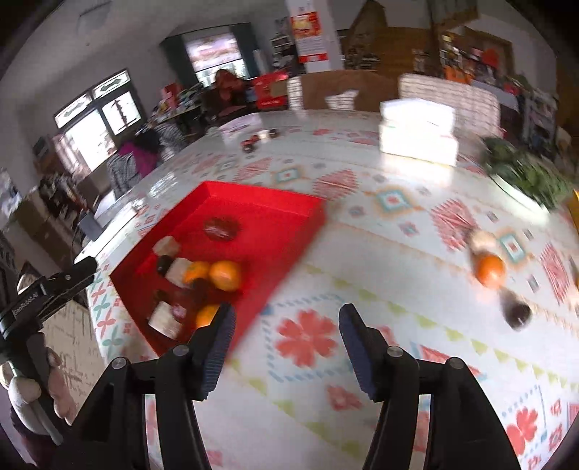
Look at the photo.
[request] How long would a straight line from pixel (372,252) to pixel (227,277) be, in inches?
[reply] 5.9 in
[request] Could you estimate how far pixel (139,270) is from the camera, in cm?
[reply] 29.2 cm
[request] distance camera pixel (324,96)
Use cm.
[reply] 76.1 cm
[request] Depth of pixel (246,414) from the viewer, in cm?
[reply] 14.2 cm
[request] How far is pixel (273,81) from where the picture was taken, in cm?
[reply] 213.6 cm
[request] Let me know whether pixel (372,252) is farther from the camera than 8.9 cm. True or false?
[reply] true
